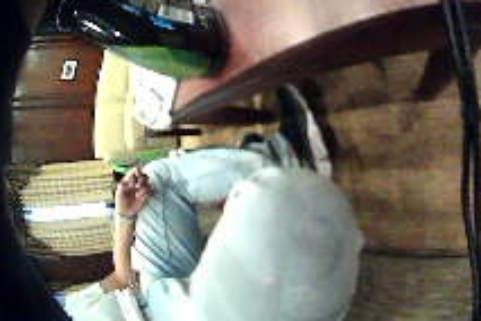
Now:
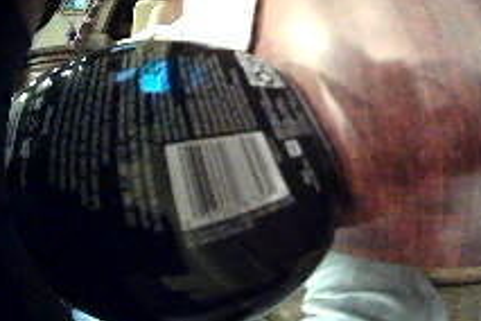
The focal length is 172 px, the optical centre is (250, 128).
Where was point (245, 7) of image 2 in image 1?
out of view
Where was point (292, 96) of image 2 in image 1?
[216, 12]
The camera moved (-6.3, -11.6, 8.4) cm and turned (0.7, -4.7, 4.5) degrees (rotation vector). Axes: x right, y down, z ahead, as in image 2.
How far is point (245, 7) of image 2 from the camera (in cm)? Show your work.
Same point in image 1: out of view, so can't triangulate
Estimated depth: about 13.8 cm
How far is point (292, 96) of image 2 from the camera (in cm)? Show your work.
Same point in image 1: (216, 12)
Lens distortion: too large to triangulate
Estimated depth: about 10.1 cm
